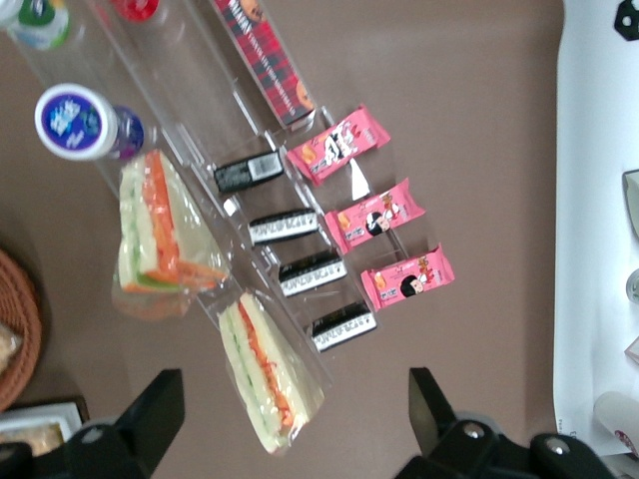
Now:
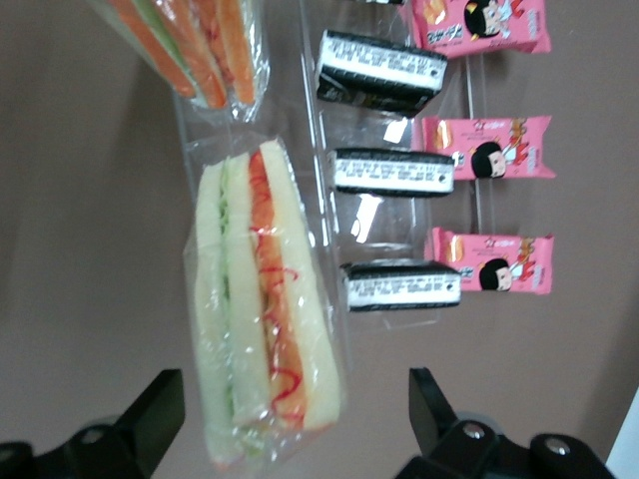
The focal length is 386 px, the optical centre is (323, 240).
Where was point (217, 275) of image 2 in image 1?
[243, 375]
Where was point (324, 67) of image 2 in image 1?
[255, 242]
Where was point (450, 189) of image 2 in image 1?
[345, 272]
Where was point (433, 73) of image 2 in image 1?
[311, 221]
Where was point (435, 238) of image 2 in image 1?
[365, 278]
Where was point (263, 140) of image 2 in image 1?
[240, 293]
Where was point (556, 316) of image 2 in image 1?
[477, 283]
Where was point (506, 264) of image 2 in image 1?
[415, 277]
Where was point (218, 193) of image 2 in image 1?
[229, 331]
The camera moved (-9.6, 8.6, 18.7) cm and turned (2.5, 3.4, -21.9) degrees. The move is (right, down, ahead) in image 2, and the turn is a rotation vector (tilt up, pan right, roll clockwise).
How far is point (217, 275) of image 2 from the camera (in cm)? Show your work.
Same point in image 1: (243, 375)
Lens distortion: small
With the camera's turn undone = (243, 375) rotated by (-2.5, -3.4, 21.9) degrees = (168, 351)
Parallax in y = 351 - 275 = 76 px
Pixels from centre = 351 - 240 = 111 px
Depth = (focal length × move down - pixels from centre × move ahead) / parallax = (386 × 8.6 - 111 × 18.7) / 76 = (3319.6 - 2075.7) / 76 = 1243.9 / 76 = 16.4 cm
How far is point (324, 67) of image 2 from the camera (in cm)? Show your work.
Same point in image 1: (255, 242)
Lens distortion: small
With the camera's turn undone = (255, 242) rotated by (-2.5, -3.4, 21.9) degrees = (233, 228)
Parallax in y = 228 - 67 = 161 px
Pixels from centre = 228 - 240 = -12 px
Depth = (focal length × move down - pixels from centre × move ahead) / parallax = (386 × 8.6 - (-12) × 18.7) / 161 = (3319.6 - (-224.4)) / 161 = 3544 / 161 = 22.0 cm
